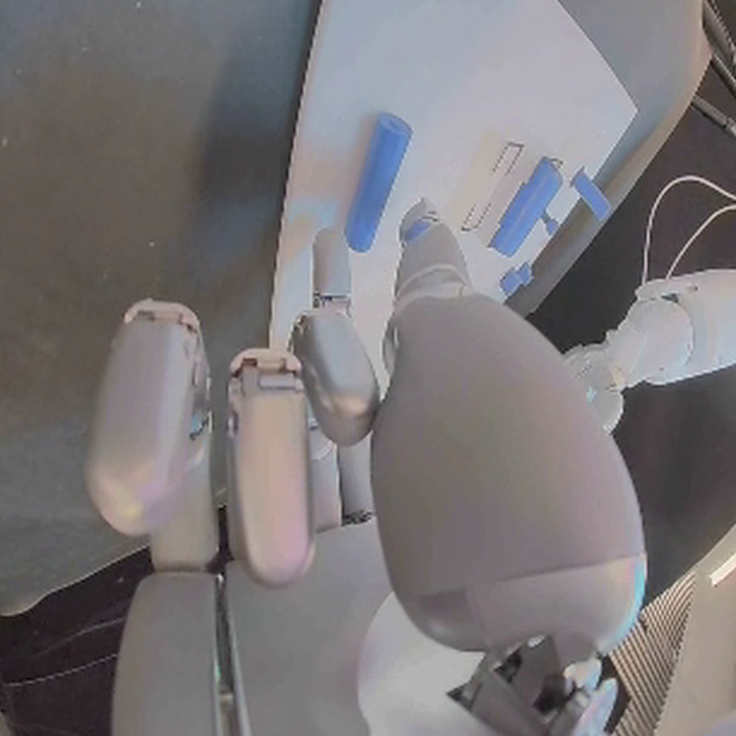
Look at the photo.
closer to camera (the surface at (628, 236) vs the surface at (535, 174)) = The surface at (535, 174)
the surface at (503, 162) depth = 158 mm
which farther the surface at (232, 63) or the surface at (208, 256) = The surface at (208, 256)
